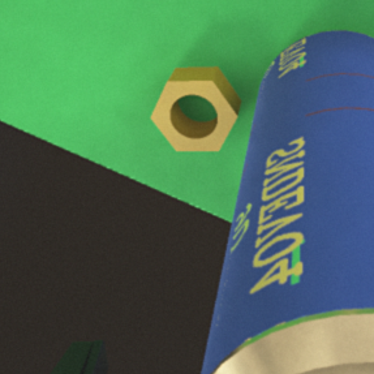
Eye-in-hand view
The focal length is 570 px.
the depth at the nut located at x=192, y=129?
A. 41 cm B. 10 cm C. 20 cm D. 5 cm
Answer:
C
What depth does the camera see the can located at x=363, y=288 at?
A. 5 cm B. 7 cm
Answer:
B
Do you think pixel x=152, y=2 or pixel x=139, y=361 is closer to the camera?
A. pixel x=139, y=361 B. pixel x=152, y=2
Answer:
B
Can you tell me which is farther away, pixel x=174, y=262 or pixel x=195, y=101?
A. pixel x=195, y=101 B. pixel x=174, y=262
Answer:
B
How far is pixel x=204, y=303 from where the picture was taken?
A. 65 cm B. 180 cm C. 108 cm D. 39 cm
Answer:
A
